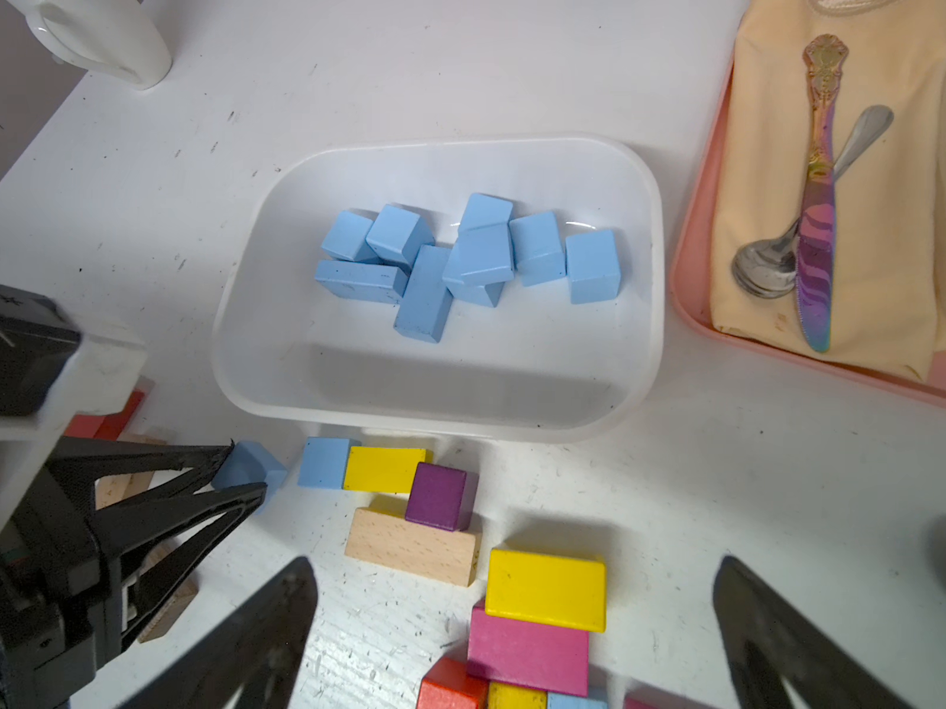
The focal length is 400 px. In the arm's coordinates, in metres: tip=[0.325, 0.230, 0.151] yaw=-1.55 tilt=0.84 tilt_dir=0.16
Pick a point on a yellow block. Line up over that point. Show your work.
Yellow block: pixel (382, 469)
Spot straight below the gripper: (553, 542)
Offset right in the picture ≈ -0.100 m
Offset up in the picture ≈ 0.037 m
Picture right, in the arm's axes = (cos(yaw), sin(yaw)) = (cos(-1.55), sin(-1.55)) = (0.021, -1.000)
Picture up, in the arm's axes = (-sin(yaw), cos(yaw)) = (1.000, 0.021)
Move = offset right × picture right + offset up × picture up = -0.100 × (0.021, -1.000) + 0.037 × (1.000, 0.021) = (0.035, 0.101) m
New position = tip + move = (0.325, 0.230) + (0.035, 0.101) = (0.360, 0.331) m
Distance to move = √(0.035² + 0.101²) = 0.107 m
Lined up already (within 0.02 m)? 0.107 ≥ 0.02, so no
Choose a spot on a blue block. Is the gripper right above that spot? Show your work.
Blue block: pixel (321, 463)
Spot straight below the gripper: (553, 542)
Offset right in the picture ≈ -0.141 m
Offset up in the picture ≈ 0.041 m
Picture right, in the arm's axes = (cos(yaw), sin(yaw)) = (cos(-1.55), sin(-1.55)) = (0.021, -1.000)
Picture up, in the arm's axes = (-sin(yaw), cos(yaw)) = (1.000, 0.021)
Move = offset right × picture right + offset up × picture up = -0.141 × (0.021, -1.000) + 0.041 × (1.000, 0.021) = (0.038, 0.142) m
New position = tip + move = (0.325, 0.230) + (0.038, 0.142) = (0.363, 0.372) m
Distance to move = √(0.038² + 0.142²) = 0.147 m
Lined up (within 0.02 m)? 0.147 ≥ 0.02, so no
